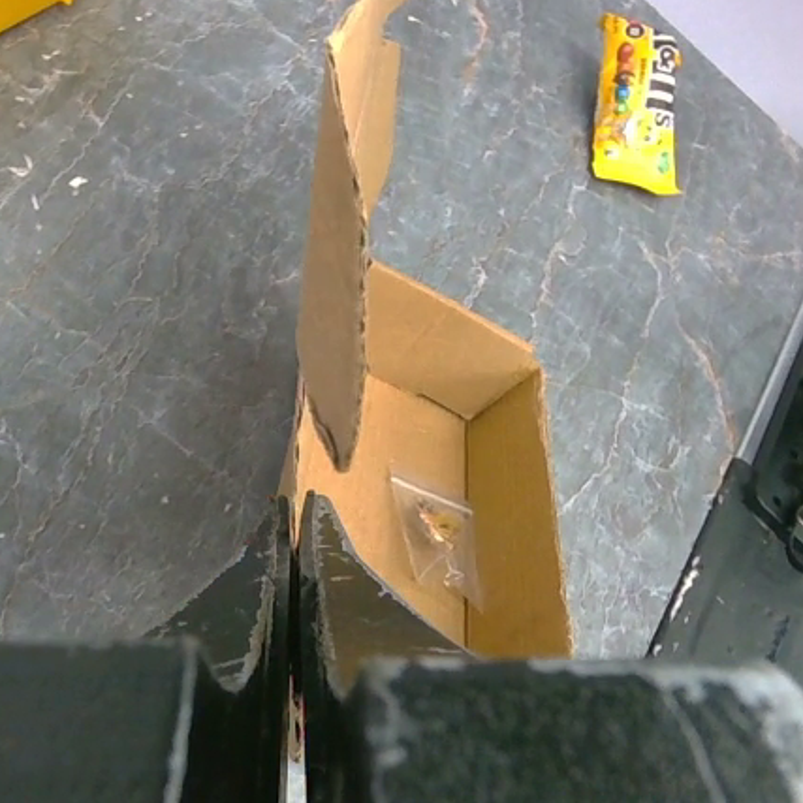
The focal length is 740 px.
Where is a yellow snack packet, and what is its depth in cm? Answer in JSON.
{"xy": [636, 100], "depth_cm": 48.2}
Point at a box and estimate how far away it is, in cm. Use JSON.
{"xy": [418, 390], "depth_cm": 35.6}
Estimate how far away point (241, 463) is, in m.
0.317
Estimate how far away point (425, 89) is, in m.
0.453
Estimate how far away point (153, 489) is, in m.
0.299
